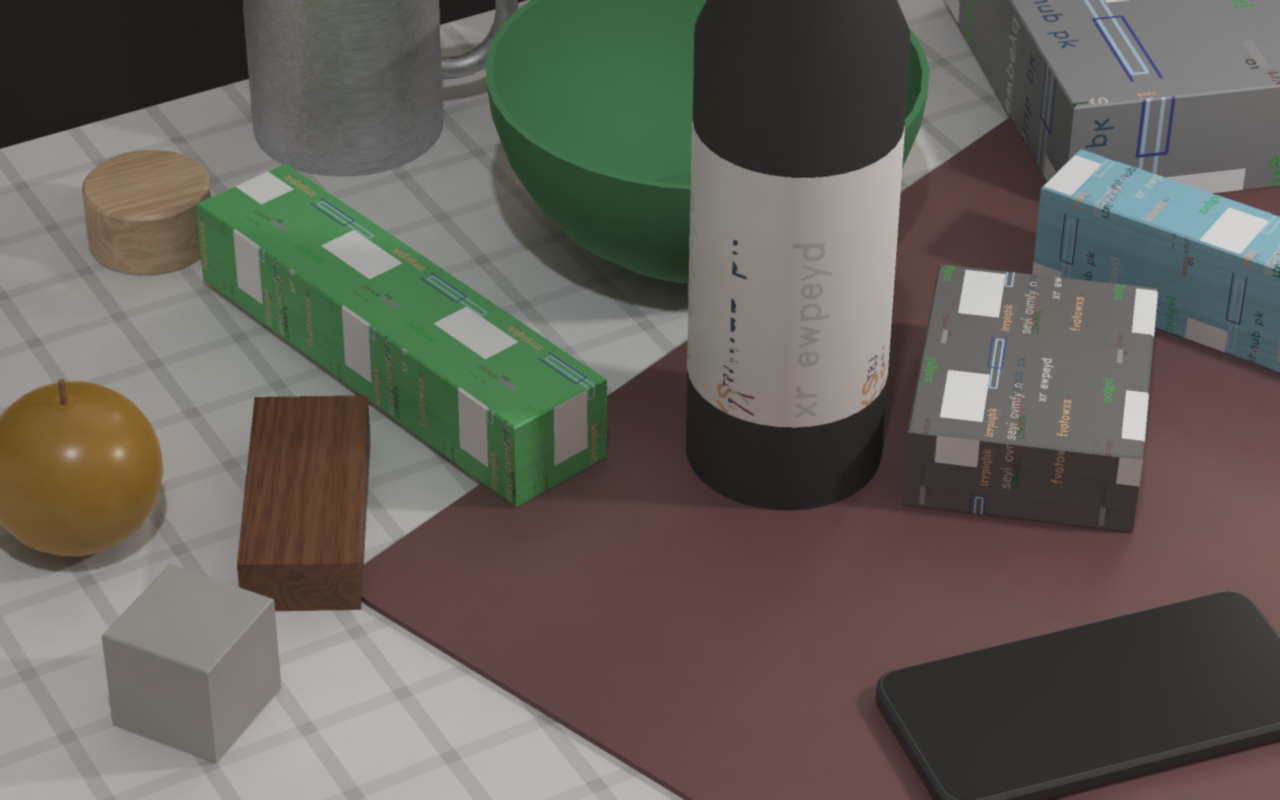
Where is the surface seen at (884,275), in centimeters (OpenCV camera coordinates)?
(8.9, -4.5, 113.7)

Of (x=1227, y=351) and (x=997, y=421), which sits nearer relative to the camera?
(x=997, y=421)

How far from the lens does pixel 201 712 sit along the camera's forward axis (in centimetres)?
106.2

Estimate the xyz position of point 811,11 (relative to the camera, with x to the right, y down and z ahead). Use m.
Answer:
(0.058, -0.132, 1.061)

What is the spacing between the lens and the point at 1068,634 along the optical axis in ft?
3.65

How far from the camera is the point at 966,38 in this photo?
1.45 meters

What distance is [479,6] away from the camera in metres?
1.71

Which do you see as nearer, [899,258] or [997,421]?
[997,421]

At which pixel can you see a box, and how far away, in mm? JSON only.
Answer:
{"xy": [1032, 398], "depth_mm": 1177}

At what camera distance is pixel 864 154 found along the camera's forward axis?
3.581ft

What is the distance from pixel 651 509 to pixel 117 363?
23.4 cm

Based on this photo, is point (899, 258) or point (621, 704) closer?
point (621, 704)

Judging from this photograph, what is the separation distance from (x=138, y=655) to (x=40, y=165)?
0.38 m

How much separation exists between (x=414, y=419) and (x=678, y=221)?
12.9cm

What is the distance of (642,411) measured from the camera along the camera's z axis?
1.23 m

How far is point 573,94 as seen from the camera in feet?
4.42

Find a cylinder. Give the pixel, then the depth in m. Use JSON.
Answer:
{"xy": [145, 211], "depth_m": 1.290}

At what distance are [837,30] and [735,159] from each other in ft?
0.20

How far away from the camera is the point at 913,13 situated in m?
1.48
